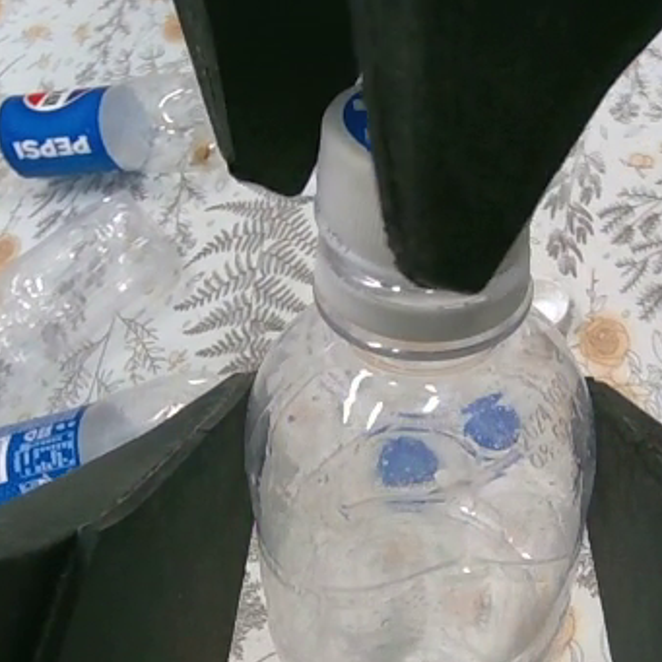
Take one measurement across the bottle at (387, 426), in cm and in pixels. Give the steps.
Physical span ≈ 5.7 cm
Edges: (247, 426), (591, 426)
Span in pixels = 591 - 247 = 344 px
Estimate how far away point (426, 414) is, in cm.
11.1
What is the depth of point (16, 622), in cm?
6.0
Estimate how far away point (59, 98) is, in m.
0.490
